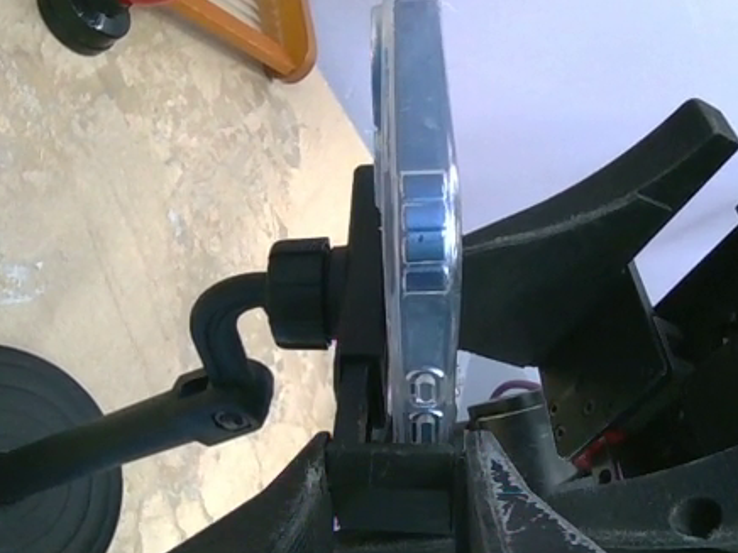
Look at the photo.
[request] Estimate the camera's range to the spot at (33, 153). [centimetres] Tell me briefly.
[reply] Close to 36.5 centimeters.
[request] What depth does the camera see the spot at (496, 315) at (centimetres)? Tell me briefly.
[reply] Roughly 21.3 centimeters.
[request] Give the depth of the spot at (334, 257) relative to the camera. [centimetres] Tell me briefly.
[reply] I'd say 17.3 centimeters.
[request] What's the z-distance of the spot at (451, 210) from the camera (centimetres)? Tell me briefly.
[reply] Around 11.9 centimeters.
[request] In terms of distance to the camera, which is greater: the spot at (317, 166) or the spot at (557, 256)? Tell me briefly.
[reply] The more distant is the spot at (317, 166).
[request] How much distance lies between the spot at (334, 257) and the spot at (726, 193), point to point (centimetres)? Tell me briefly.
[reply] Close to 58.8 centimeters.
